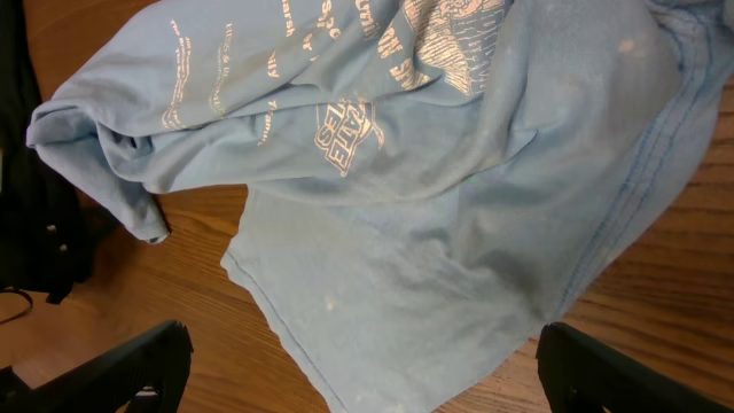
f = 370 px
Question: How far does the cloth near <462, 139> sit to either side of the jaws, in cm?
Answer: 5.4 right

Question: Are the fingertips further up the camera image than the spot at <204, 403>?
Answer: Yes

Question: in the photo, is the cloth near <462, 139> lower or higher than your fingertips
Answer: Higher

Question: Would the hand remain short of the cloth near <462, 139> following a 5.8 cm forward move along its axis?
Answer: Yes

